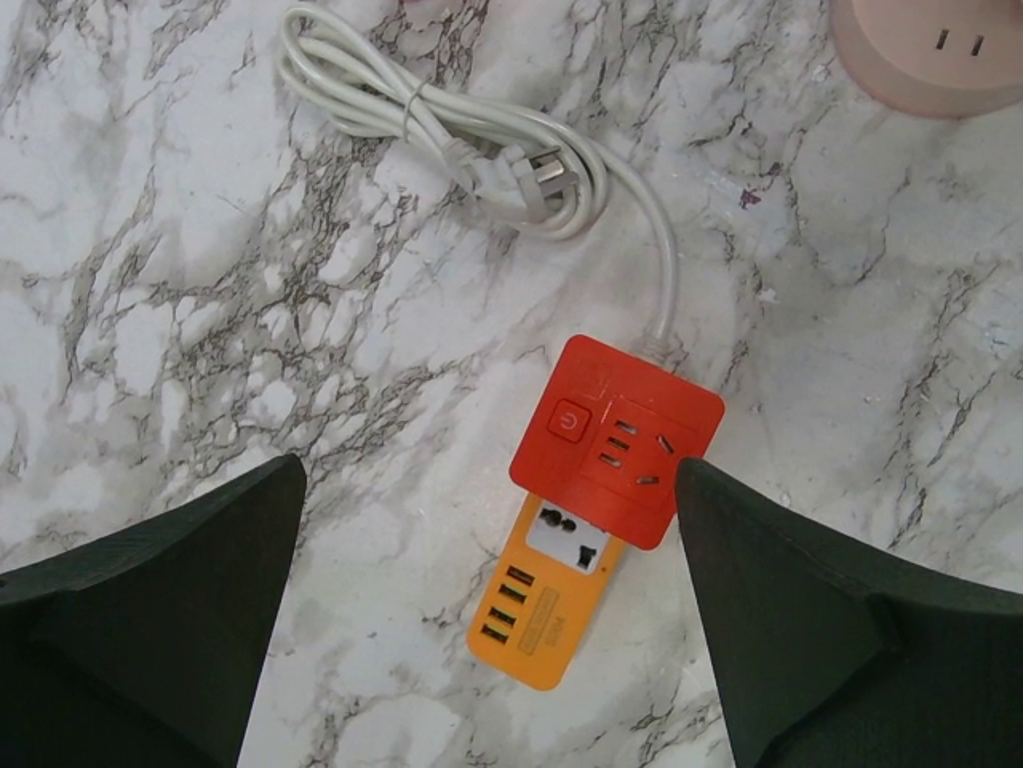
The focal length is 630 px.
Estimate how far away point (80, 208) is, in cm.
38.2
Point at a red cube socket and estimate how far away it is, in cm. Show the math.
Pixel: (616, 423)
Edge pixels: (577, 515), (652, 365)
Span in the image = √((652 − 577)² + (515 − 365)²) = 168 px
True span ≈ 5.9 cm
Distance = focal length × true span ÷ span in the image = 630 × 5.9 ÷ 168 = 22.1 cm
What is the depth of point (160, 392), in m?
0.37
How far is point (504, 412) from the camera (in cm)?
32.1
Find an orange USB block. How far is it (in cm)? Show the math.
Pixel: (555, 567)
Edge pixels: (495, 573), (591, 617)
Span in the image = √((591 − 495)² + (617 − 573)²) = 106 px
True span ≈ 4.8 cm
Distance = focal length × true span ÷ span in the image = 630 × 4.8 ÷ 106 = 28.5 cm
